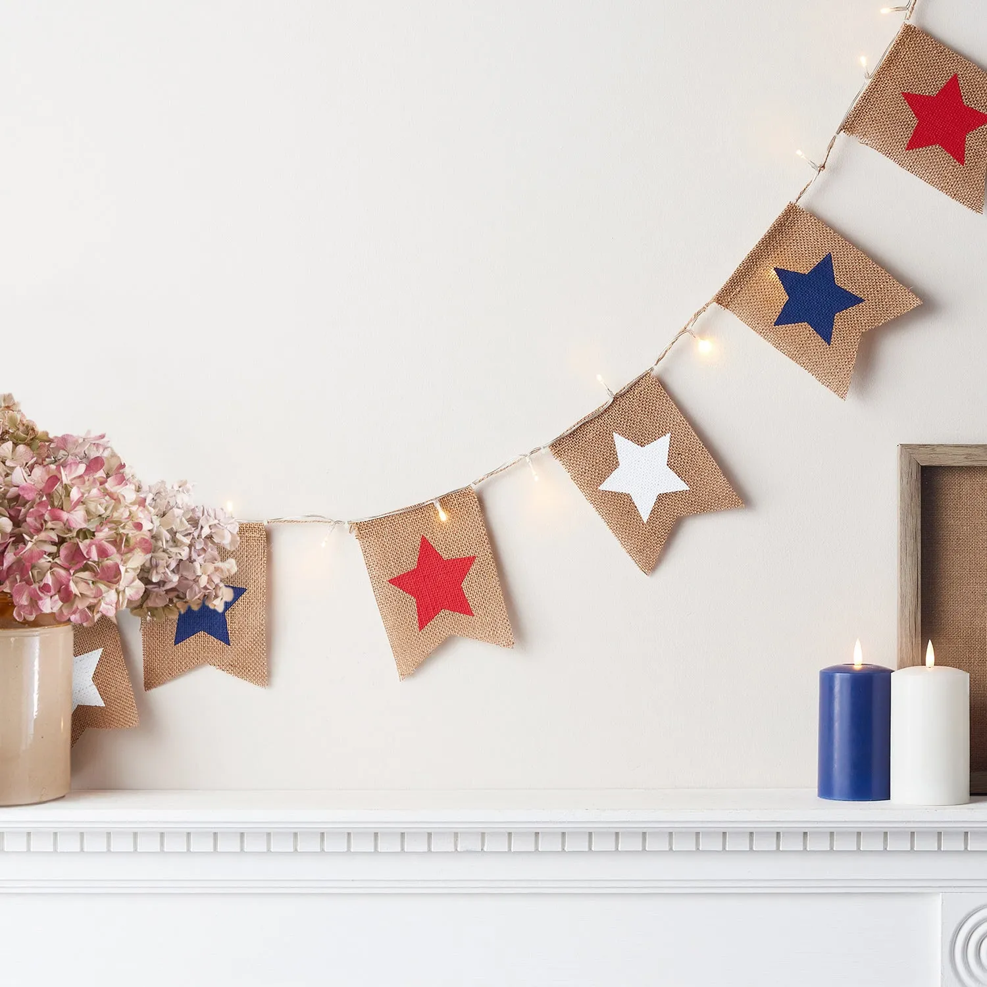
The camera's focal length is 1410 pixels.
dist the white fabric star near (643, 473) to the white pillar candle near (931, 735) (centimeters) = 42
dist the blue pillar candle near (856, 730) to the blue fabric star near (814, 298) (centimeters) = 48
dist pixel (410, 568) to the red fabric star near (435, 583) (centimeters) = 3
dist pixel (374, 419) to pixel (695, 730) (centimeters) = 51
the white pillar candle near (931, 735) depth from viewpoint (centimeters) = 151
